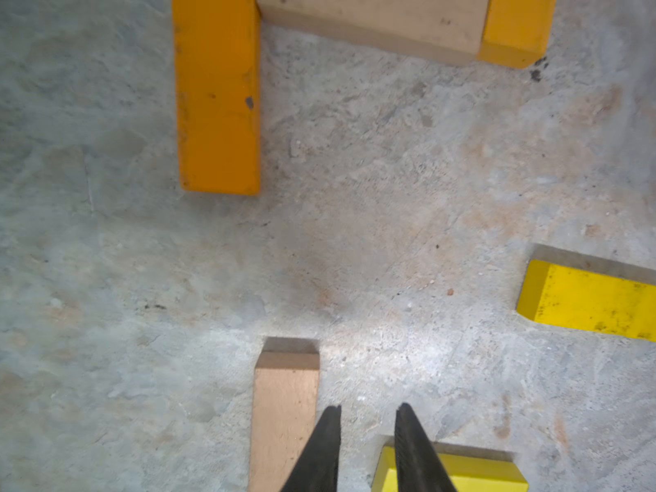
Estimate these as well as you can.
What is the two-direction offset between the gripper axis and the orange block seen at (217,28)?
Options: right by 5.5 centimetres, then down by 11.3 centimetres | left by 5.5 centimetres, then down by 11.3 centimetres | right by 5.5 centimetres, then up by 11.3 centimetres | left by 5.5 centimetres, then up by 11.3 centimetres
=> left by 5.5 centimetres, then up by 11.3 centimetres
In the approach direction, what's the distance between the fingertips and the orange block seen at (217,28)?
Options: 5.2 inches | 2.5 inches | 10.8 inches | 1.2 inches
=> 2.5 inches
